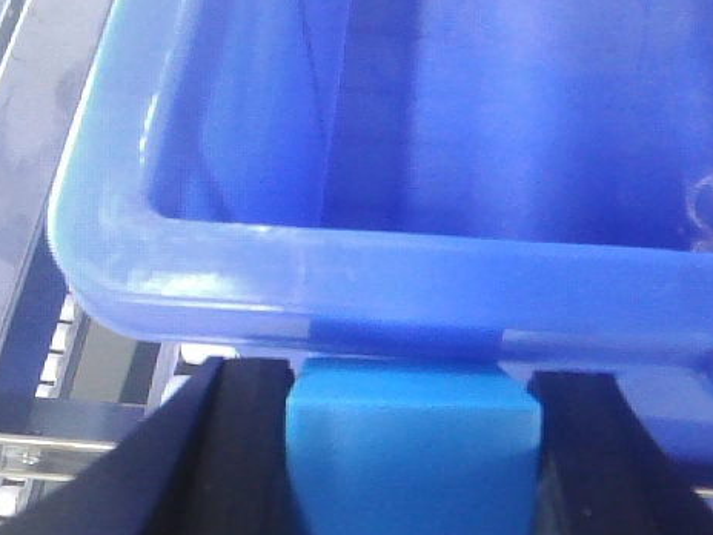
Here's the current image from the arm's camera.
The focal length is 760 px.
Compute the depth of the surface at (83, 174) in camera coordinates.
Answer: The distance from the camera to the surface at (83, 174) is 13.6 cm.
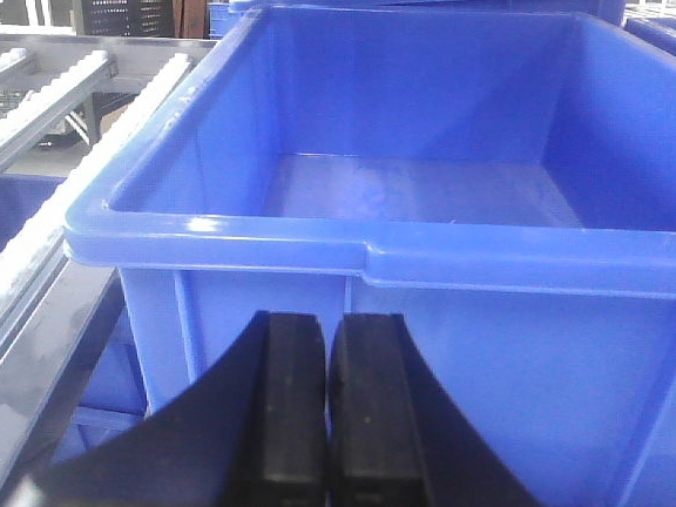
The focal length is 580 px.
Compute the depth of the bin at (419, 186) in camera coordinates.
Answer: The distance from the camera to the bin at (419, 186) is 59.8 cm.
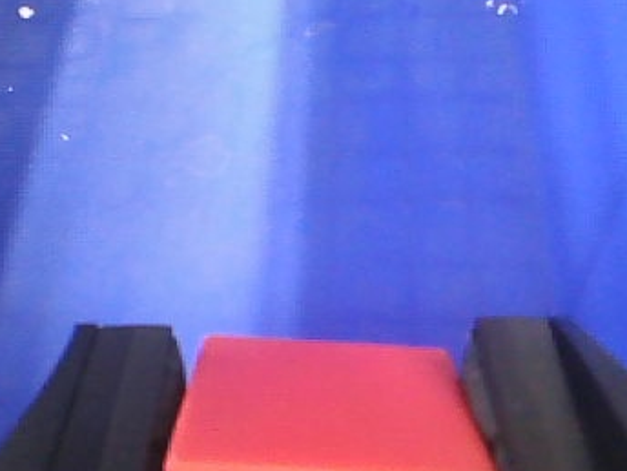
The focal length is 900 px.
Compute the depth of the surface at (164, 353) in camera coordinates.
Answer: The distance from the camera to the surface at (164, 353) is 10.7 cm.
